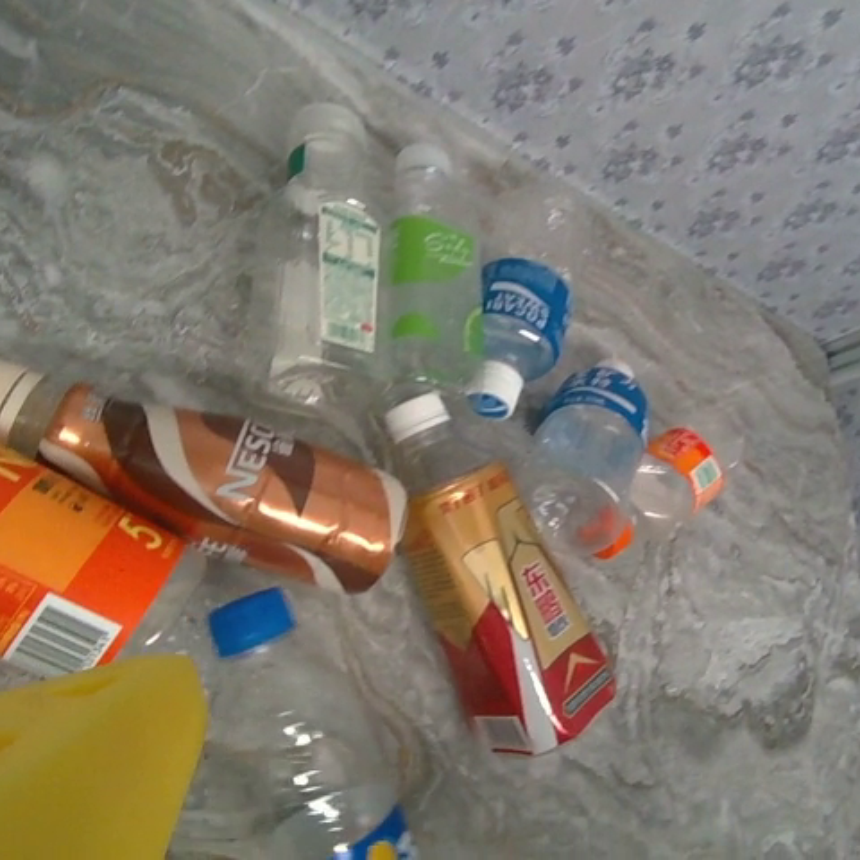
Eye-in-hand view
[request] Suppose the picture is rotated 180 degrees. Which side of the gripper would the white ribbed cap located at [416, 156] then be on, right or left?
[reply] right
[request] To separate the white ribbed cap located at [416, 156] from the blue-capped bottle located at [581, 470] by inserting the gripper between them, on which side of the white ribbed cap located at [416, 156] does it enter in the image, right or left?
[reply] right
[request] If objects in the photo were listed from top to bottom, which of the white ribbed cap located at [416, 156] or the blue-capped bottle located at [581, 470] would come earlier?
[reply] the white ribbed cap
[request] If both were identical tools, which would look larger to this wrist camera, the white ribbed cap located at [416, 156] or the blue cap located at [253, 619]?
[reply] the blue cap
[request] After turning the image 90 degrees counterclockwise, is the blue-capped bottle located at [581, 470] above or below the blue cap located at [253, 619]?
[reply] above
